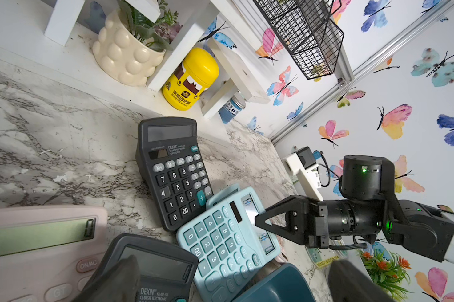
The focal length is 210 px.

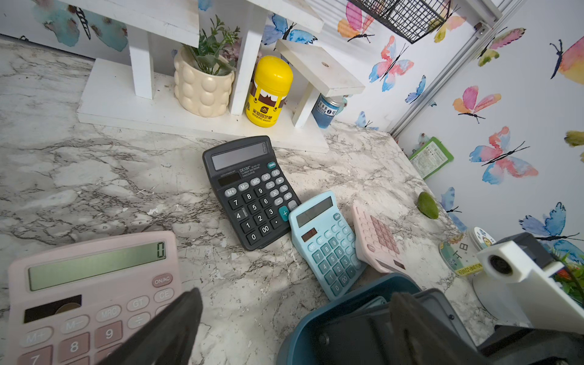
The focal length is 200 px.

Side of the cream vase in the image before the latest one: left.
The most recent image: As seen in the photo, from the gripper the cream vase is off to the left.
